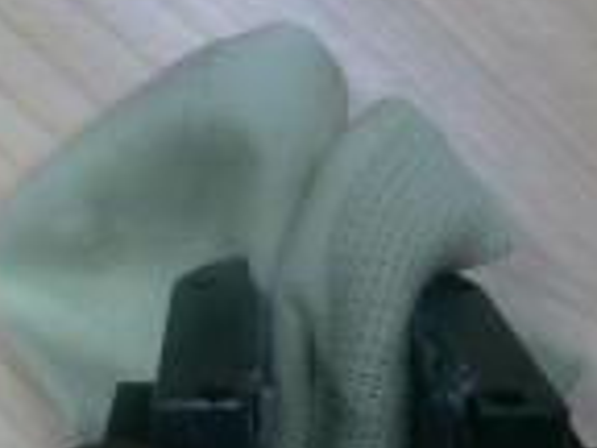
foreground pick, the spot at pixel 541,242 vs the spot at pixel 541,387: the spot at pixel 541,387
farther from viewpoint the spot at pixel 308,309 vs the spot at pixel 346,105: the spot at pixel 346,105
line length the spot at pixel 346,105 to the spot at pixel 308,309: 3.6 centimetres
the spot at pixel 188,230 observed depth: 10.1 centimetres
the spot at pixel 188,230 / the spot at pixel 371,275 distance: 2.2 centimetres
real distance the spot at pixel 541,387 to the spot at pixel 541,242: 5.0 centimetres
